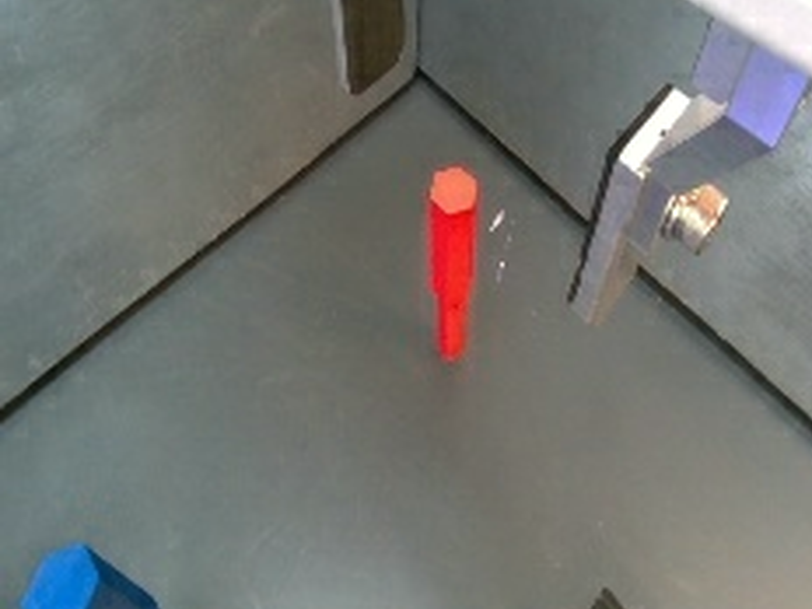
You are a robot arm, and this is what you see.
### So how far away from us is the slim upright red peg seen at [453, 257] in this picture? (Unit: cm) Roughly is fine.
About 26 centimetres.

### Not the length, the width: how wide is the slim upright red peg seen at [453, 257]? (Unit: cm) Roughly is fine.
About 2 centimetres.

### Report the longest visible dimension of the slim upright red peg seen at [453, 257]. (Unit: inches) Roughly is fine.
About 4 inches.

